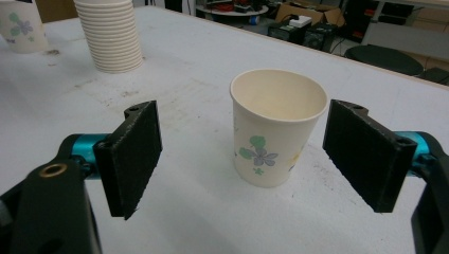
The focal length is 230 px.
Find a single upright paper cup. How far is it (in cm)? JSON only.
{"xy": [277, 129], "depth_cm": 14.6}
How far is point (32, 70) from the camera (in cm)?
34.1
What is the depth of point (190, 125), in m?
0.256
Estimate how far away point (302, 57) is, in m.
0.421
